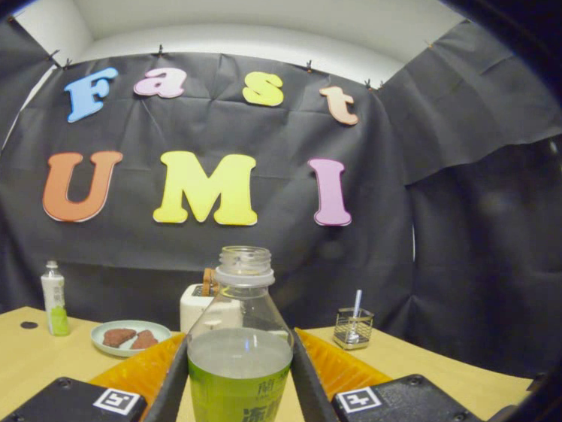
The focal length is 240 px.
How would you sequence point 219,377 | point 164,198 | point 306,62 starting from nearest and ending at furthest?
point 219,377 → point 164,198 → point 306,62

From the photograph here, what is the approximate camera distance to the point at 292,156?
904 millimetres

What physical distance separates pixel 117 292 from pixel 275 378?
0.700 meters

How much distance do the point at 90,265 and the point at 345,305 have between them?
89.6cm

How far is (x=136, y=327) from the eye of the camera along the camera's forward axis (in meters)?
0.474

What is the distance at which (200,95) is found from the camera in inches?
33.56

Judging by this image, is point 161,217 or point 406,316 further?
point 406,316

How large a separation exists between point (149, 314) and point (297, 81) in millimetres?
1313

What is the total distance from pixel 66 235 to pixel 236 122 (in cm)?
76.3

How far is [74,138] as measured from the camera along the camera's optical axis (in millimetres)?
622

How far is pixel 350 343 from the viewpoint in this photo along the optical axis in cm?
48.9

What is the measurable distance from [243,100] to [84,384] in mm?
1074

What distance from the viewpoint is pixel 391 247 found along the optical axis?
0.951 meters

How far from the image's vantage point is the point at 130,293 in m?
0.578

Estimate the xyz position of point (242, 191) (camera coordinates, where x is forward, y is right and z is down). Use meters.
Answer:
(0.796, -0.126, -0.075)

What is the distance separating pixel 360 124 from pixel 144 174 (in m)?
1.005

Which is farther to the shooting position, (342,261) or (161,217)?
(342,261)

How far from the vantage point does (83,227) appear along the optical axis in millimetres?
573

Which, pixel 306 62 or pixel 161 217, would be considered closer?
pixel 161 217

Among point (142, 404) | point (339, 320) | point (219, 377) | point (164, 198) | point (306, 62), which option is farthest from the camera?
point (306, 62)

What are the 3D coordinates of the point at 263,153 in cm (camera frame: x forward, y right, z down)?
(86.9, -5.9, -24.2)

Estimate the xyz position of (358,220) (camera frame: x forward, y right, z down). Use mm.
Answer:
(931, 311, 37)

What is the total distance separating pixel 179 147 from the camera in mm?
765
